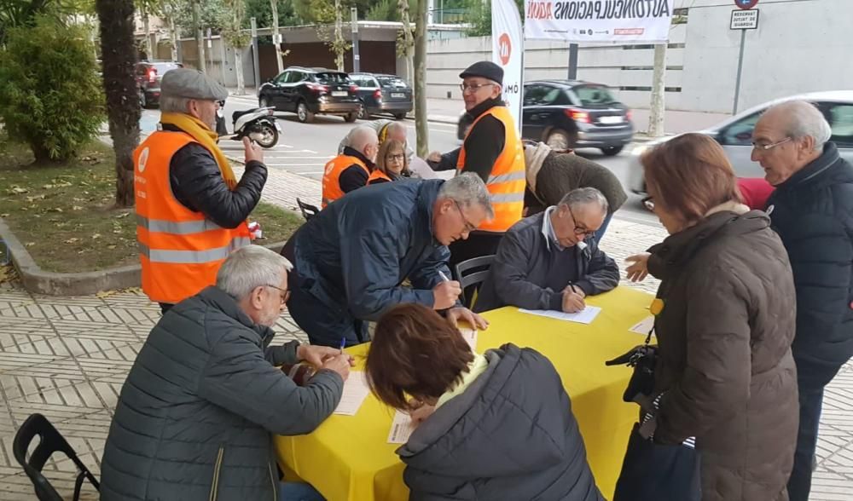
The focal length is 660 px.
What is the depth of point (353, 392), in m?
2.406
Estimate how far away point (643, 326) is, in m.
3.182
